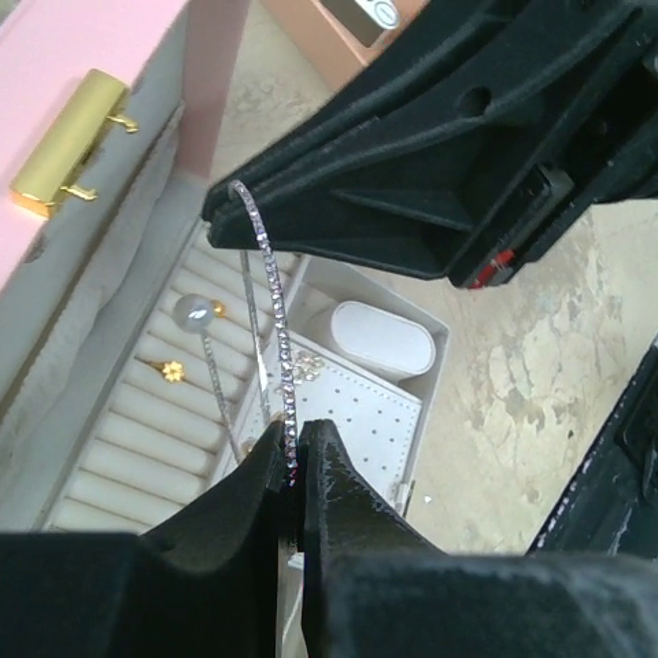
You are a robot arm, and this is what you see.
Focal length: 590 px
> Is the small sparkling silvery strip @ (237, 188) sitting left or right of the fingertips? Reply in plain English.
The small sparkling silvery strip @ (237, 188) lies to the gripper's left.
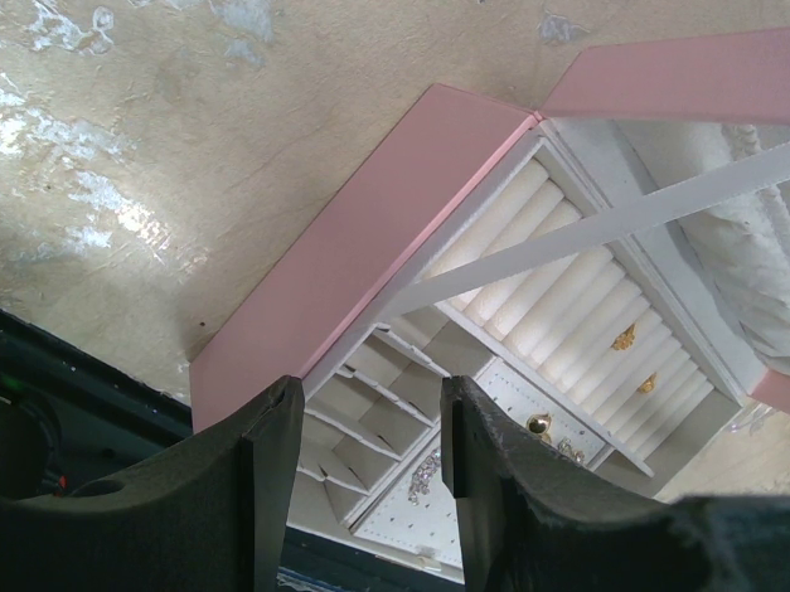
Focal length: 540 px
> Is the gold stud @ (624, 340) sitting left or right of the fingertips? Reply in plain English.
The gold stud @ (624, 340) lies to the gripper's right.
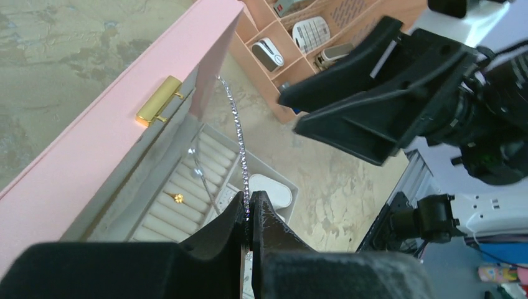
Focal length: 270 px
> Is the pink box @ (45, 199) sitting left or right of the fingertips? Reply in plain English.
The pink box @ (45, 199) lies to the gripper's left.
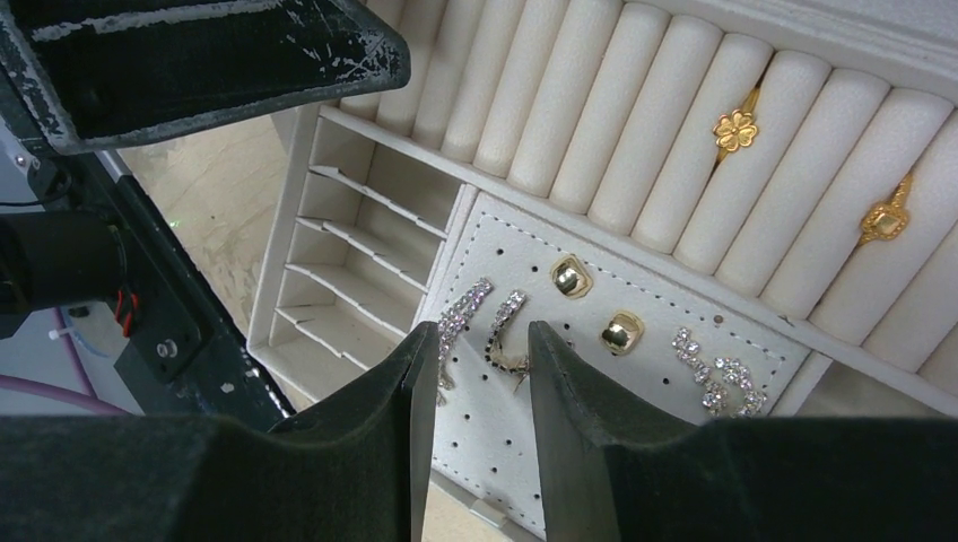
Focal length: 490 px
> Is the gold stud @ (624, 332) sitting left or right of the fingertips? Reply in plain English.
The gold stud @ (624, 332) lies to the gripper's right.
